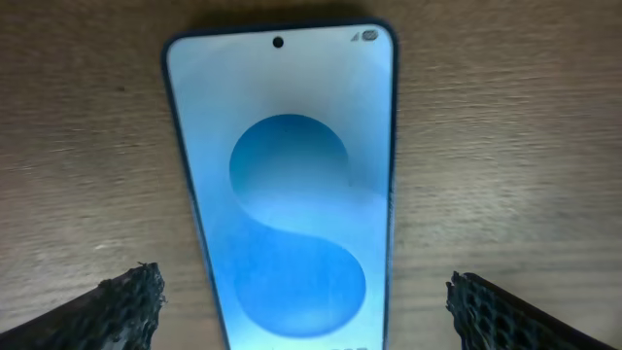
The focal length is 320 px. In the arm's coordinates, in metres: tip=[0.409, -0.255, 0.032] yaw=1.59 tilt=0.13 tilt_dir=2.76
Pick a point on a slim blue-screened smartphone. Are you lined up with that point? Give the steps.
Slim blue-screened smartphone: pixel (282, 90)
Going straight down, the gripper lands at: (305, 237)
Gap right in the picture ≈ -0.008 m
Gap up in the picture ≈ 0.055 m
Picture right, in the arm's axes = (cos(yaw), sin(yaw)) = (cos(1.59), sin(1.59)) = (-0.019, 1.000)
Picture up, in the arm's axes = (-sin(yaw), cos(yaw)) = (-1.000, -0.019)
Move = gap right * picture right + gap up * picture up = -0.008 * (-0.019, 1.000) + 0.055 * (-1.000, -0.019) = (-0.055, -0.009) m
New position = tip + move = (0.409, -0.255) + (-0.055, -0.009) = (0.354, -0.264) m
Distance to move = sqrt((-0.055)^2 + (-0.009)^2) = 0.056 m
Lined up (within 0.02 m)? 0.056 >= 0.02, so no
